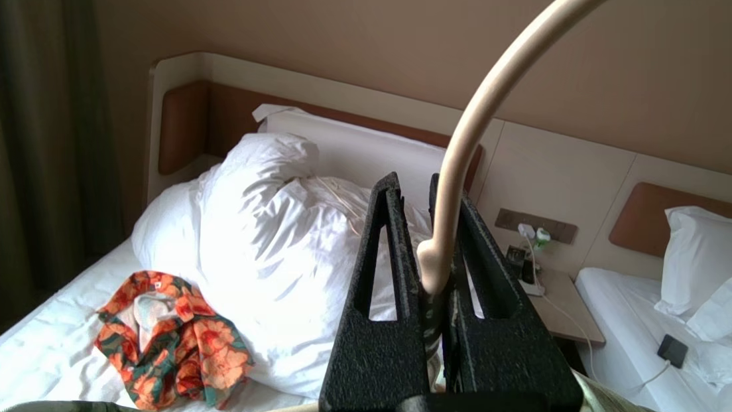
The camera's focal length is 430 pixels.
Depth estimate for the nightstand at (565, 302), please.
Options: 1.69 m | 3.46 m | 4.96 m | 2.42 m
1.69 m
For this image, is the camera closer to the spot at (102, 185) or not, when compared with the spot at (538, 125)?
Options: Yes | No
No
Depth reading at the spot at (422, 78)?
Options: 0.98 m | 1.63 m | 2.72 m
1.63 m
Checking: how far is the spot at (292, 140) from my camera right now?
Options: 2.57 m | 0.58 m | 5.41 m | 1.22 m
1.22 m
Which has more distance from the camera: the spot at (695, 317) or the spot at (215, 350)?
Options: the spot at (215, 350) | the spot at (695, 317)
the spot at (695, 317)
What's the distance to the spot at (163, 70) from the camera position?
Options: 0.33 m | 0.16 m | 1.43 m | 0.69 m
1.43 m
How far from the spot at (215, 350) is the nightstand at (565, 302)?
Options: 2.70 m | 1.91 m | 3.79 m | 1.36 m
1.36 m
